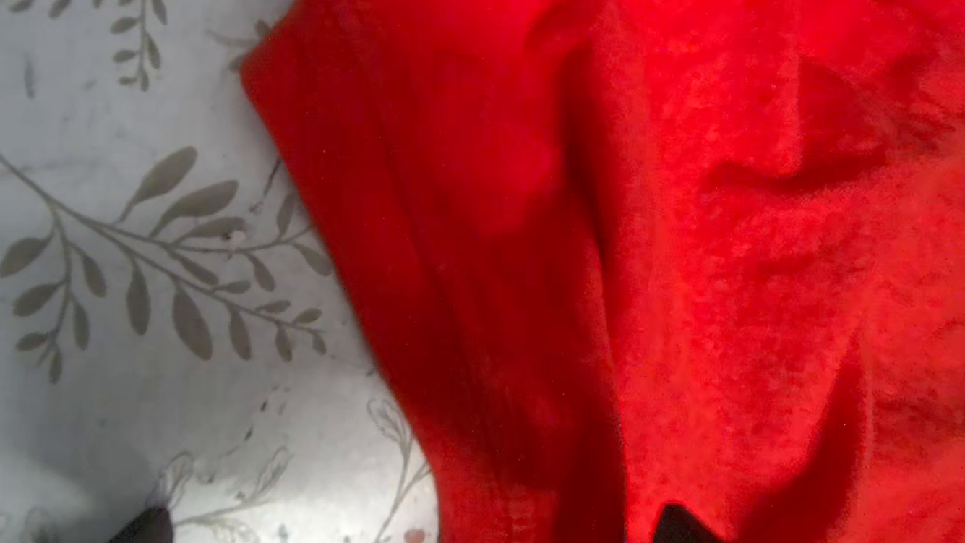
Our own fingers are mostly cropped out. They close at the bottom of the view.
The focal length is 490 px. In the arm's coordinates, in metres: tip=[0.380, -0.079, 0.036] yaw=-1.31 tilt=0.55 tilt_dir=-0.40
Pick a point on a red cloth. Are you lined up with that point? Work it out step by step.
Red cloth: at (677, 89)
Where the gripper would land: (372, 485)
Error right in the image ≈ 0.076 m
Error up in the image ≈ 0.090 m
Image right, in the arm's axes = (cos(yaw), sin(yaw)) = (cos(-1.31), sin(-1.31)) = (0.258, -0.966)
Image up, in the arm's axes = (-sin(yaw), cos(yaw)) = (0.966, 0.258)
Move = error right · image right + error up · image up = 0.076 · (0.258, -0.966) + 0.090 · (0.966, 0.258) = (0.107, -0.050) m
Goal = tip + move = (0.380, -0.079) + (0.107, -0.050) = (0.487, -0.129) m
Length of the move = √(0.107² + (-0.050)²) = 0.118 m
Lined up (within 0.02 m)? 0.118 ≥ 0.02, so no
